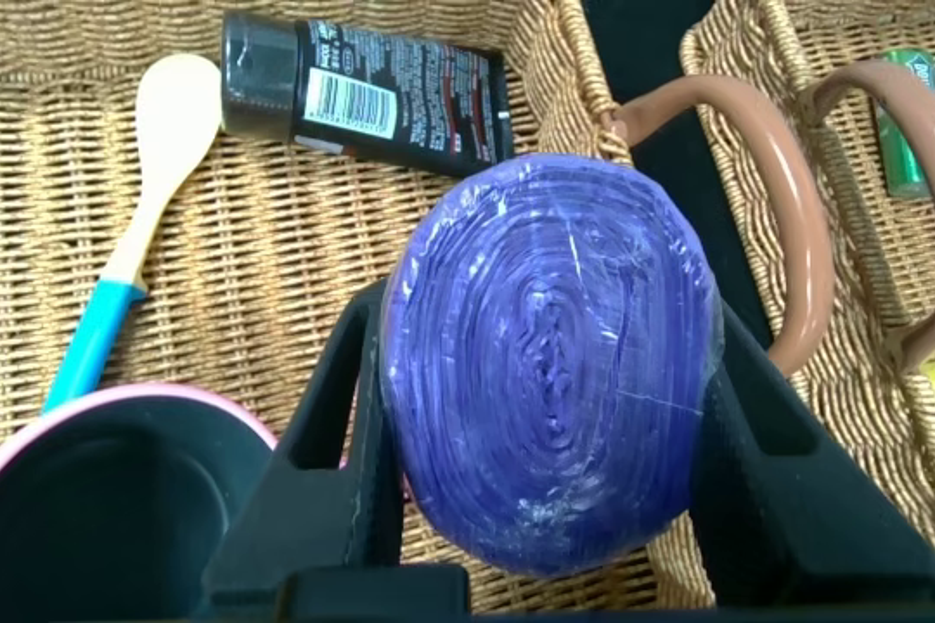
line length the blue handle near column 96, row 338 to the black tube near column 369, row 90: 5.7 inches.
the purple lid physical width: 2.0 inches.
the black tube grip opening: 2.1 inches.
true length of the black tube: 5.0 inches.
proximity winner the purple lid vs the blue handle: The purple lid.
